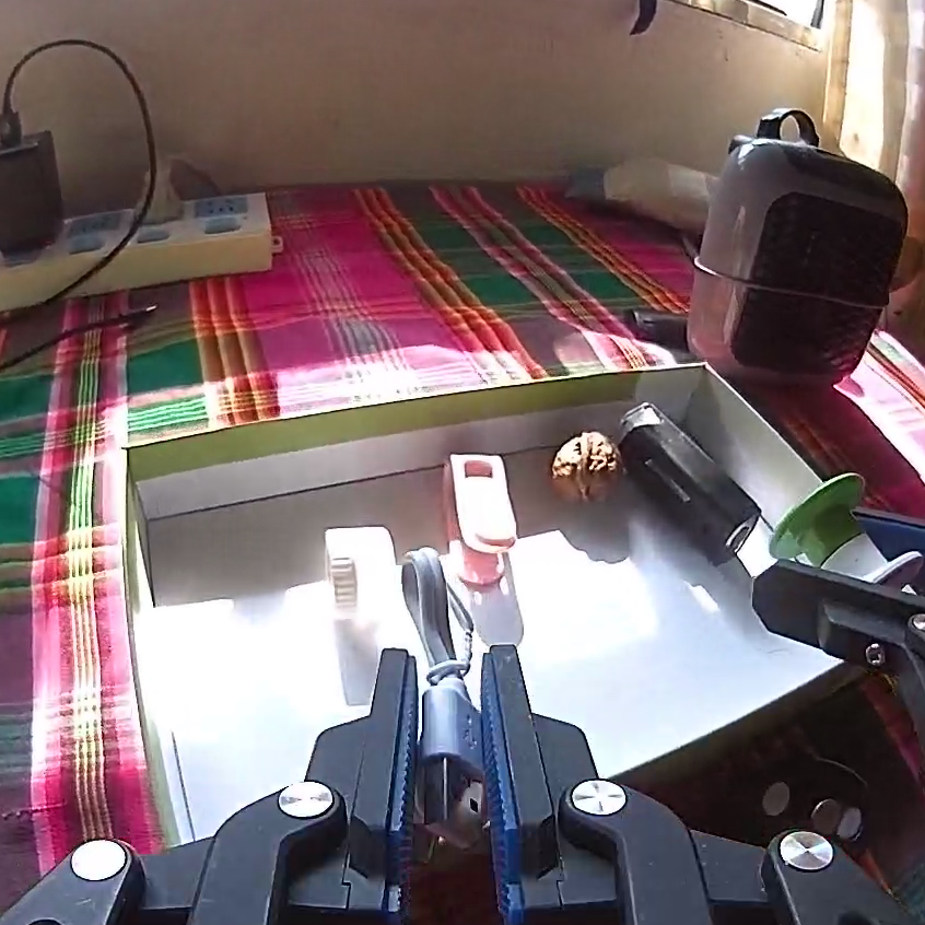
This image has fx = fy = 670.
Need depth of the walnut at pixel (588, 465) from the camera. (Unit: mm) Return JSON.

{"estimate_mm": 241}

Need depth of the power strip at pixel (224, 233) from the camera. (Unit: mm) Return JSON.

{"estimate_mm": 353}

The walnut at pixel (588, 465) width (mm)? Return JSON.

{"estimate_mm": 27}

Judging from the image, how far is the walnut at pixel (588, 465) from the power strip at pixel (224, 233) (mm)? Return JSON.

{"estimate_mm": 254}

